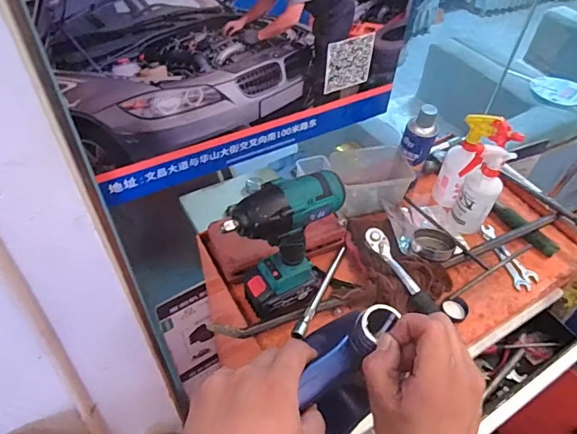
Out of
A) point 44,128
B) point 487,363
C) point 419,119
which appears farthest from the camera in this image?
point 487,363

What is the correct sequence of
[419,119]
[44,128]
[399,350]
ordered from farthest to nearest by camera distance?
[419,119] → [44,128] → [399,350]

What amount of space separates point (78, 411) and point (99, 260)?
0.46 metres

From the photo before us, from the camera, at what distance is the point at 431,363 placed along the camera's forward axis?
346 millimetres

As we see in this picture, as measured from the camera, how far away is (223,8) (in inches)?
24.10

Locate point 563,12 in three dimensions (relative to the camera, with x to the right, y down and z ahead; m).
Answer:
(1.347, -1.000, 2.119)

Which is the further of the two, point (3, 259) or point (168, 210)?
point (168, 210)

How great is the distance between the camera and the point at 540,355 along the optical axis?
96.5cm

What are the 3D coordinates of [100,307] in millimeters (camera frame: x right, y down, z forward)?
(-347, 166, 818)

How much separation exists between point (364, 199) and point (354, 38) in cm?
32.2

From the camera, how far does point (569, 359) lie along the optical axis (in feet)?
2.89

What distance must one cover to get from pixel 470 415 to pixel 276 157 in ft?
4.93

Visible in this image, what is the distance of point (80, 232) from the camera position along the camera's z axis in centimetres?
65.7

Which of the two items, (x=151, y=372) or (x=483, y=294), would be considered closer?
(x=483, y=294)

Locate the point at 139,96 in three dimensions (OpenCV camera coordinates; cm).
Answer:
(-21.7, -17.6, 64.3)

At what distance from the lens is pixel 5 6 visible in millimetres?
449

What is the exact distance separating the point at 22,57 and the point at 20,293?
1.258 feet

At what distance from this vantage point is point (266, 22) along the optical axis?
2.165 feet

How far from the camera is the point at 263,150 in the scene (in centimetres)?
84.0

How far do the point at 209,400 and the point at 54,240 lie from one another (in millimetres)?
428

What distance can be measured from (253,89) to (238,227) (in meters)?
0.28

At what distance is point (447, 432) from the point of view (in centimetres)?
34.4

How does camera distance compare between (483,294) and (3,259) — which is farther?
(483,294)
